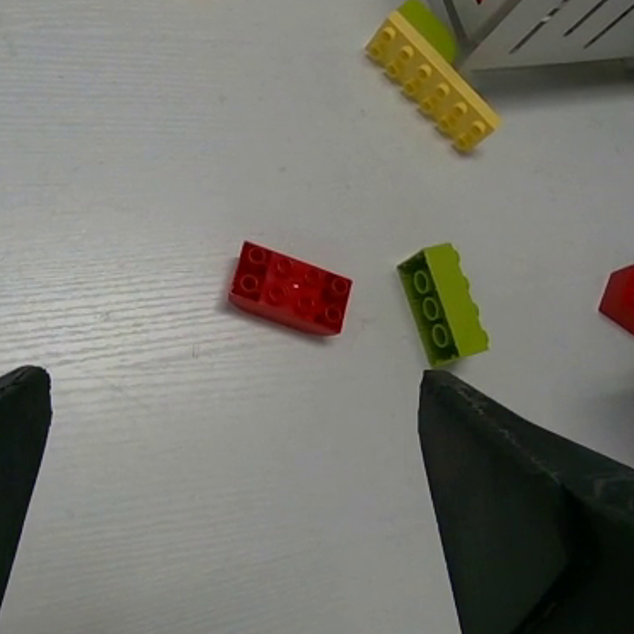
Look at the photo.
> If the lime green lego seen at (435, 285) and the red lego seen at (276, 288) traded places, would the red lego seen at (276, 288) end up to the right or left of the lime green lego seen at (435, 285)?
A. right
B. left
A
> If I push the lime green lego seen at (435, 285) from its right side, will it move away from the centre or toward the centre of the photo?
A. away from the centre
B. toward the centre
B
